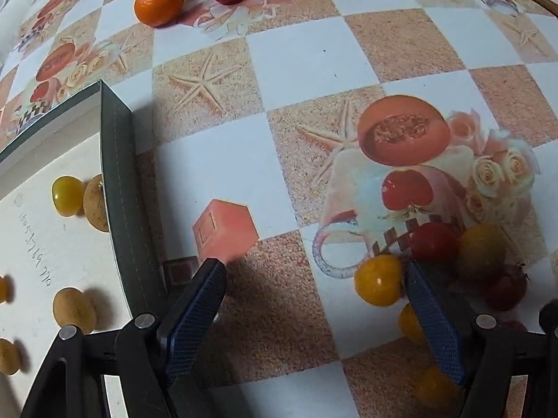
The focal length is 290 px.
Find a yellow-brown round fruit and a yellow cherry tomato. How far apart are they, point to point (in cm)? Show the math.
Yellow-brown round fruit: pixel (93, 202), depth ≈ 10.6 cm
Yellow cherry tomato: pixel (378, 276), depth ≈ 10.7 cm
Gap in the image plane ≈ 13.0 cm
Depth gap = 10.7 − 10.6 = 0.1 cm
Total distance = √(gap in the image plane² + depth gap²) = √(13.0² + 0.1²) = 13.0 cm
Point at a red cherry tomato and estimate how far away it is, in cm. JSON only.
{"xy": [433, 240], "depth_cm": 11.3}
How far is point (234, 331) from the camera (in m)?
0.115
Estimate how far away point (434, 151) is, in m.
0.142
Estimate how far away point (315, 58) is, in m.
0.160
